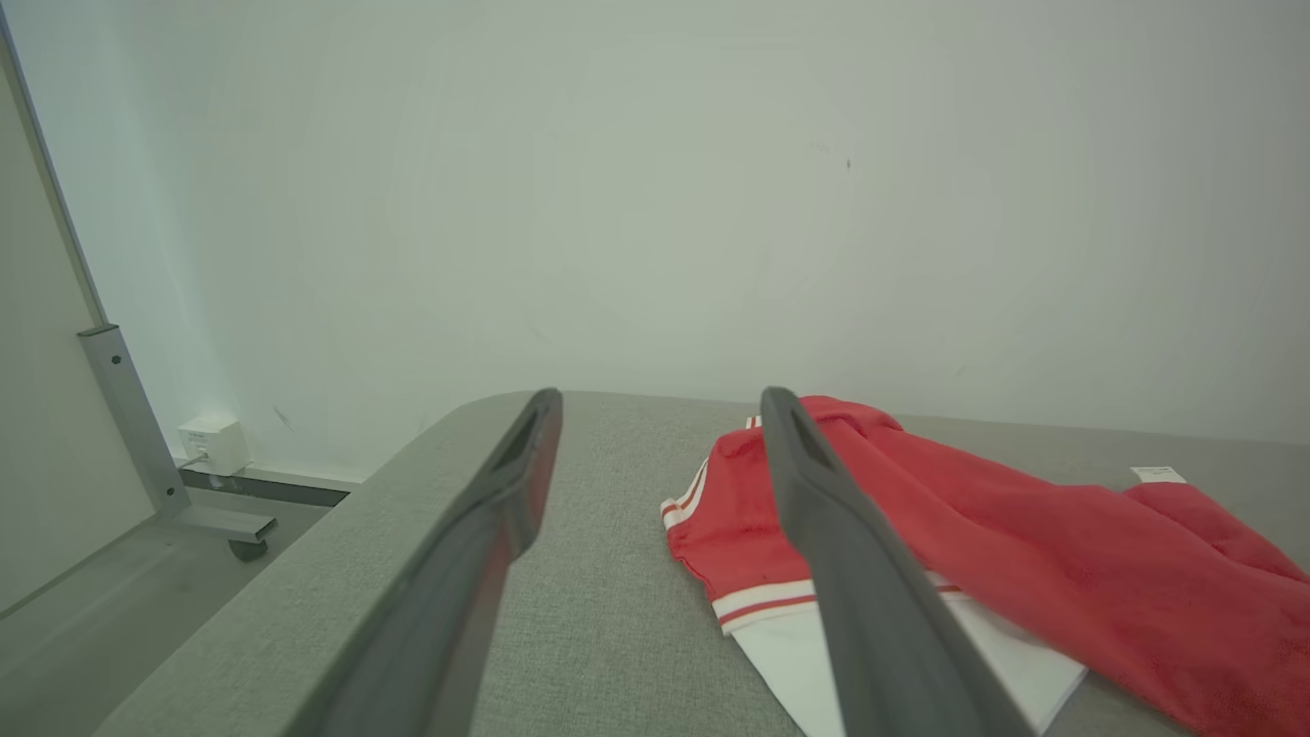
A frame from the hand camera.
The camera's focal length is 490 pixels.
(1) How far is the wall socket near <213, 442> from where the picture was taken in m? Reply in plain English.
Solution: 0.802 metres.
(2) I'm wondering whether the wall socket near <213, 442> is less wide than 0.05 metres. True or false?
Solution: false
(3) Please tell me the depth of the garment near <1023, 554> as seen from the camera. (Unit: m) Reply in plain English.
Solution: I'd say 0.257 metres.
(4) What's the range from the camera to the metal post near <134, 430> in m? Reply in plain English.
Solution: Roughly 0.667 metres from the viewpoint.
